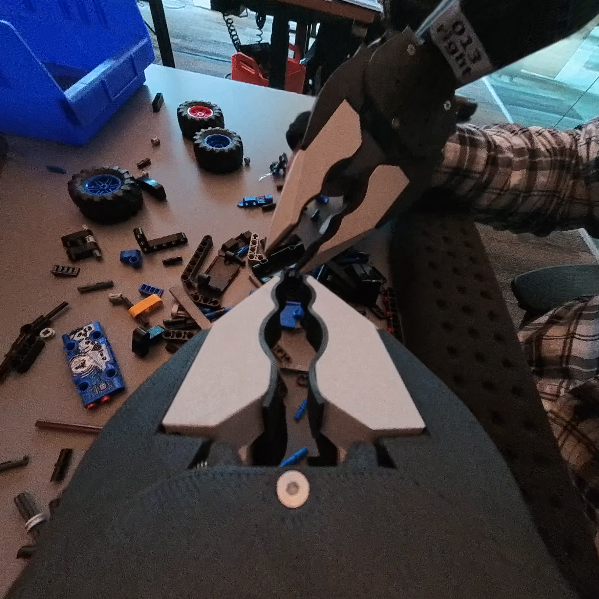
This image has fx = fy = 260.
[request] Say which is nearer to the lens: the spot at pixel (1, 401) or the spot at pixel (467, 220).
A) the spot at pixel (1, 401)
B) the spot at pixel (467, 220)
[reply] A) the spot at pixel (1, 401)
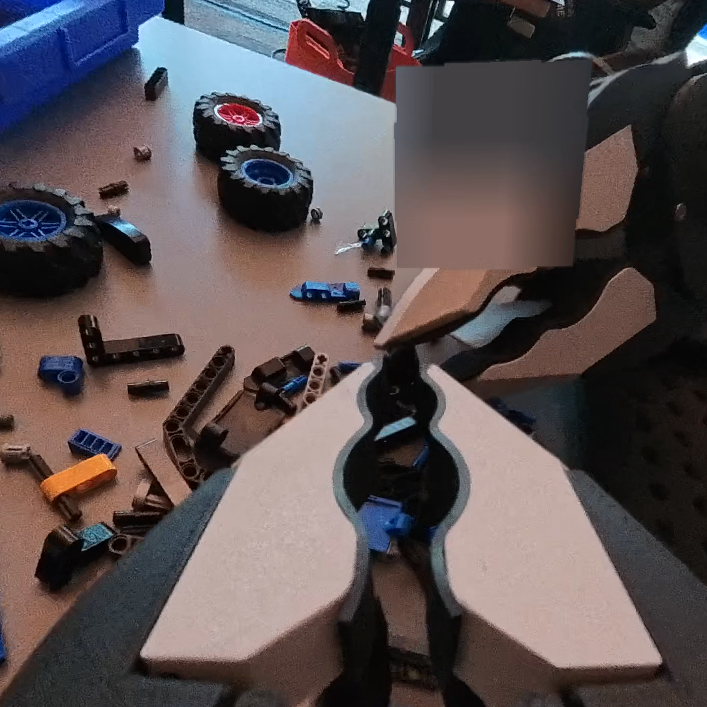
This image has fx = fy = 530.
[request] Say which is nearer to the lens: the spot at pixel (282, 337) or the spot at pixel (561, 292).
A) the spot at pixel (561, 292)
B) the spot at pixel (282, 337)
[reply] A) the spot at pixel (561, 292)
